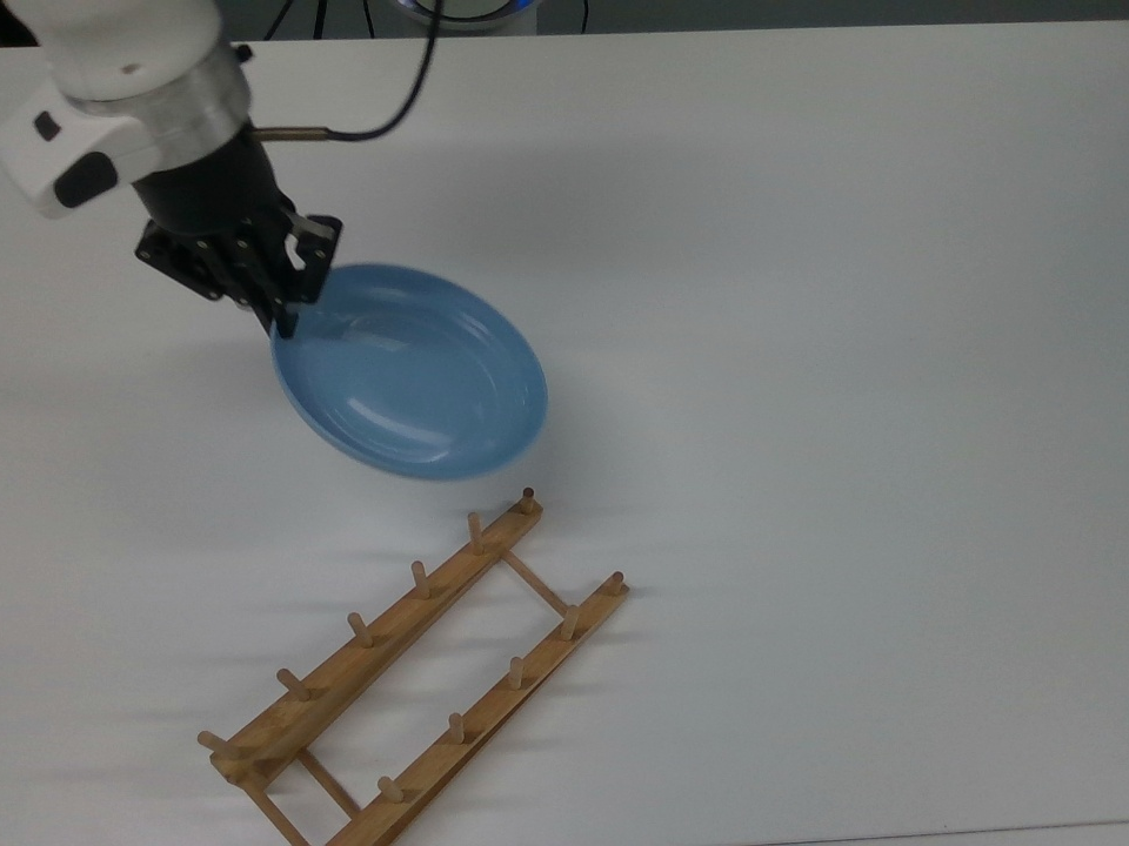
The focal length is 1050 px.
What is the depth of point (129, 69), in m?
0.493
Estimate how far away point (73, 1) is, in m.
0.459
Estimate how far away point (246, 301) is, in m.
0.681
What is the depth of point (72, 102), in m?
0.514
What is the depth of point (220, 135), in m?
0.543
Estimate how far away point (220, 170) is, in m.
0.564
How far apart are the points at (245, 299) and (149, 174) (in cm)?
13.0
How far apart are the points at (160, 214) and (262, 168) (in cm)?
6.2
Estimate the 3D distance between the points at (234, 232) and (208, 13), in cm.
14.0
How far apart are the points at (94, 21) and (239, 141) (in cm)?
10.8
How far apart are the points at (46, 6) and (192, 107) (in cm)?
7.9
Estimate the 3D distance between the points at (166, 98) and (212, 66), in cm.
2.9
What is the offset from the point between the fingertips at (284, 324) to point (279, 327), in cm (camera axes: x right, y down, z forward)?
0.1, 0.3, -1.7
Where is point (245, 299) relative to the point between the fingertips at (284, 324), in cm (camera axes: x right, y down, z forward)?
-1.4, -1.3, -4.2
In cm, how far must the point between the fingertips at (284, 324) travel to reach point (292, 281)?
6.8
